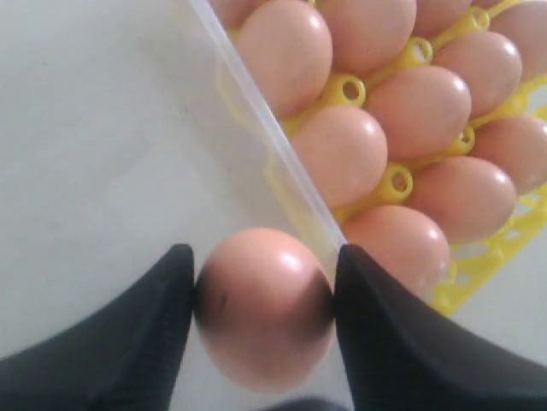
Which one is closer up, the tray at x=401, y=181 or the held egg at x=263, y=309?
the held egg
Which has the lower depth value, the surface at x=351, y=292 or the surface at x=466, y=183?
the surface at x=351, y=292
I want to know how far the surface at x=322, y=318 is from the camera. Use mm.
116 mm
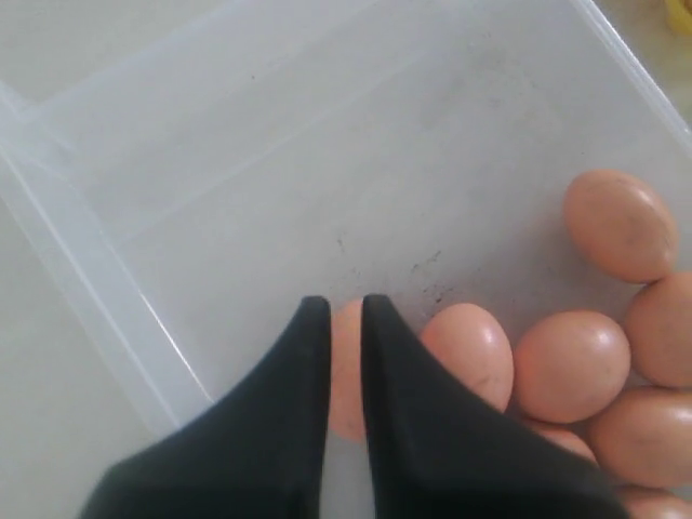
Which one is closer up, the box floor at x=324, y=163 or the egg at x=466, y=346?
the egg
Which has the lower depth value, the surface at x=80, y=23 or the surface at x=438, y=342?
the surface at x=438, y=342
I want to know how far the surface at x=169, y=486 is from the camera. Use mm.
53 mm
